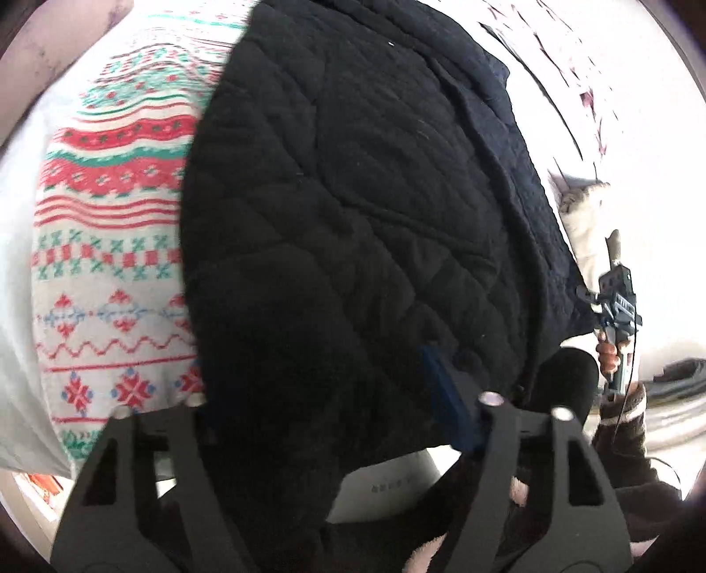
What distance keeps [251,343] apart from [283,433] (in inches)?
1.62

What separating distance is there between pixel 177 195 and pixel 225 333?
0.068 metres

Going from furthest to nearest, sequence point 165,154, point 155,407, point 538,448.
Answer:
point 165,154, point 155,407, point 538,448

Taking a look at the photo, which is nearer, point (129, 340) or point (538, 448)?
point (538, 448)

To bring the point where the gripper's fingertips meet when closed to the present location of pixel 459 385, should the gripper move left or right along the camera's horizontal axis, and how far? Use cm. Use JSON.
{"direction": "right", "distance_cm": 4.2}

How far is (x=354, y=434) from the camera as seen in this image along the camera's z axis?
0.118 m

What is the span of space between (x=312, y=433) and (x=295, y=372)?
29 mm

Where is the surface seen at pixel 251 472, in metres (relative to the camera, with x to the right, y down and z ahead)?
(-0.039, 0.081, 0.090)

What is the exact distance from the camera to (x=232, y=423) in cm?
9.4

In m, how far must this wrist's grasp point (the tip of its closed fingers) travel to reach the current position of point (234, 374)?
0.054

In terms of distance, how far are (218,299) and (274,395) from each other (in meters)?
0.046

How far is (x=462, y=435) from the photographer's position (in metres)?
0.071

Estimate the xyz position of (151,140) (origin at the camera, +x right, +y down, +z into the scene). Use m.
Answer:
(-0.098, -0.072, 0.099)

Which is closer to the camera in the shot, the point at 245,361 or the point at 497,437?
the point at 497,437

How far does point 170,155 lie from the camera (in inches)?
4.15

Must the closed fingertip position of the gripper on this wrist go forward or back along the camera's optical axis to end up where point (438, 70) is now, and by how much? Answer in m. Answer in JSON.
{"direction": "forward", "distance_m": 0.114}

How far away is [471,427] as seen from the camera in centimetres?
7.0

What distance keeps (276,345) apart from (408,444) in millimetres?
94

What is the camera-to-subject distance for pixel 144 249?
0.305 feet

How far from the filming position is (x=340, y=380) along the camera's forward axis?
0.118 meters

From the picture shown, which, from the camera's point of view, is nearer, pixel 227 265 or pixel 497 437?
pixel 497 437

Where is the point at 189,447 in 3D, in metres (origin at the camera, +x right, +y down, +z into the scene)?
(-0.042, 0.046, 0.056)

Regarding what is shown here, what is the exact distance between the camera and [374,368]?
129 mm

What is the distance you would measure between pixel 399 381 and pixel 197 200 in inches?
5.28

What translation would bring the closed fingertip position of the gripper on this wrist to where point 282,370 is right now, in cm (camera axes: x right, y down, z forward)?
(-2.5, 0.3, -2.3)

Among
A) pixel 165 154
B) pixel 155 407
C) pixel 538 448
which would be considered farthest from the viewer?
pixel 165 154

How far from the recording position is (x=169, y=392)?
87mm
